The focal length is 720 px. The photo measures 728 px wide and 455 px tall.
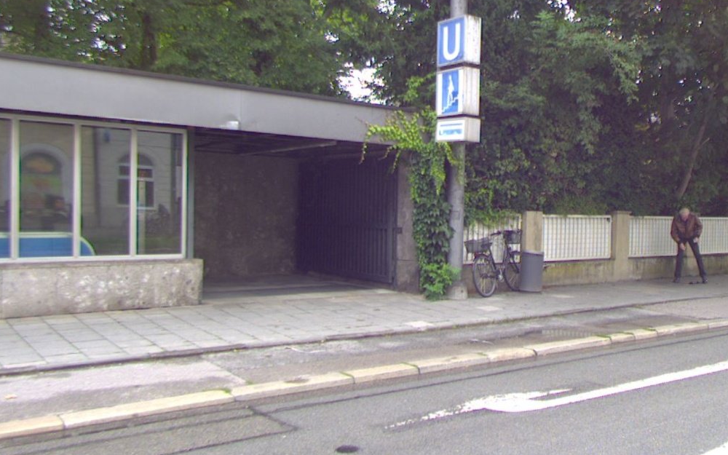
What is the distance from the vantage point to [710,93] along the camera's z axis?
16353mm

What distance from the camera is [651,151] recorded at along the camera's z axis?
1523cm

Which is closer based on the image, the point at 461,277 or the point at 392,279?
the point at 461,277

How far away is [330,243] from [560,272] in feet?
15.2

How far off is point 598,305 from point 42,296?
7979 millimetres

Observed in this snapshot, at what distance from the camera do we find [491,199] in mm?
13184

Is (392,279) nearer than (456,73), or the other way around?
(456,73)

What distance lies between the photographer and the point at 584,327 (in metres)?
9.76

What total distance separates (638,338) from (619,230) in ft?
21.0

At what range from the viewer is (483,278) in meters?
12.9

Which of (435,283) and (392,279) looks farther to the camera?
(392,279)

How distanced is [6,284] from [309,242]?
6.57m

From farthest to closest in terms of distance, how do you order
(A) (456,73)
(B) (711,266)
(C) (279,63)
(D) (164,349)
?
(B) (711,266)
(C) (279,63)
(A) (456,73)
(D) (164,349)

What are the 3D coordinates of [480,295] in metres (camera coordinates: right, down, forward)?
(2.00, 1.11, 12.16)

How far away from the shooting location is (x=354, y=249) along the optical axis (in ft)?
44.9

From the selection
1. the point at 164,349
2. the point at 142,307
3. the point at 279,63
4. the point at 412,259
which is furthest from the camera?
the point at 279,63

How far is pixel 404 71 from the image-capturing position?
12.7 m

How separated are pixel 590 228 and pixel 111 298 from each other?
935cm

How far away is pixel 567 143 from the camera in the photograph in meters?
13.6

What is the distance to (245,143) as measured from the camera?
14.8m

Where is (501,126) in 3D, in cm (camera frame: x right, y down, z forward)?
(251, -179, 1298)

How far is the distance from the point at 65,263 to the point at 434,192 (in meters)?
5.52

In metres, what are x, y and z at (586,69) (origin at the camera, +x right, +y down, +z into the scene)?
(4.23, -2.90, 13.29)
